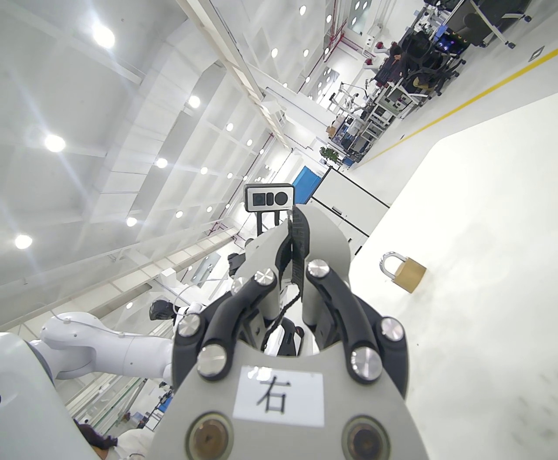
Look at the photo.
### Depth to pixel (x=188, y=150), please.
415 centimetres.

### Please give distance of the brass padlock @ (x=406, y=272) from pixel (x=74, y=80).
About 345 centimetres apart.

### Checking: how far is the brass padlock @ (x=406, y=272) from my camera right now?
I'd say 29 centimetres.

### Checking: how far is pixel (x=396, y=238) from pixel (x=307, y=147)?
approx 586 centimetres

